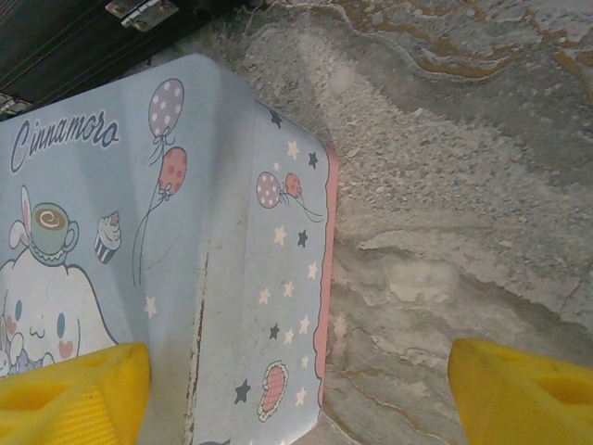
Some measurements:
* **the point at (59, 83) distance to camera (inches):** 10
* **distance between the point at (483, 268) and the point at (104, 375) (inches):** 4
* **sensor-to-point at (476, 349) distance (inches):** 3
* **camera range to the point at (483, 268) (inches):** 5
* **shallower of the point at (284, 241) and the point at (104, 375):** point at (104, 375)
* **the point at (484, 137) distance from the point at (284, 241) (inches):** 3
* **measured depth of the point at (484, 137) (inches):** 5
